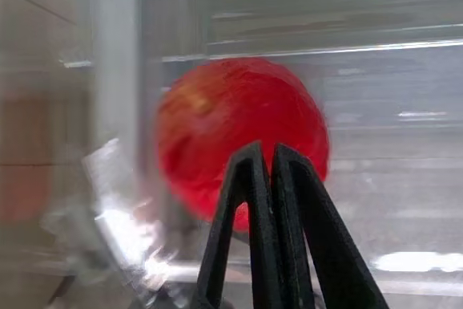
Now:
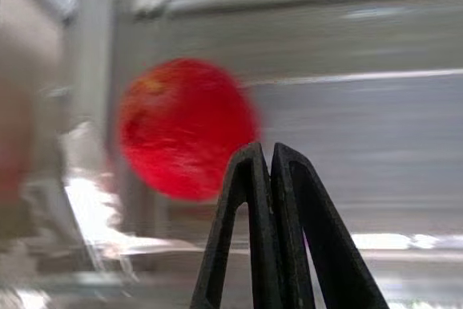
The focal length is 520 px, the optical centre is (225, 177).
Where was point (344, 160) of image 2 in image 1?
[438, 158]
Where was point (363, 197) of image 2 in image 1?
[459, 202]
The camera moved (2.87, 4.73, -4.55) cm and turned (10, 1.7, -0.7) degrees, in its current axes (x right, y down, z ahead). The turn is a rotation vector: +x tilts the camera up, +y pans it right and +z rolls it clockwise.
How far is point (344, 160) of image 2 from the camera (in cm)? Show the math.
In image 1: (438, 158)
Lens distortion: small
With the camera's turn undone = (438, 158) rotated by (-10, -1.7, 0.7) degrees = (422, 251)
Disparity in y = 251 - 160 = 91 px
Pixels from centre = 251 - 177 = 74 px
Depth = (focal length · move down - pixels from centre · move ahead) / disparity = (520 · 4.73 - 74 · (-4.55)) / 91 = (2459.6 - (-336.7)) / 91 = 2796.3 / 91 = 30.7 cm
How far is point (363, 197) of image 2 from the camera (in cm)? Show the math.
In image 1: (459, 202)
Lens distortion: small
With the camera's turn undone = (459, 202) rotated by (-10, -1.7, 0.7) degrees = (445, 297)
Disparity in y = 297 - 197 = 100 px
Pixels from centre = 297 - 177 = 120 px
Depth = (focal length · move down - pixels from centre · move ahead) / disparity = (520 · 4.73 - 120 · (-4.55)) / 100 = (2459.6 - (-546)) / 100 = 3005.6 / 100 = 30.1 cm
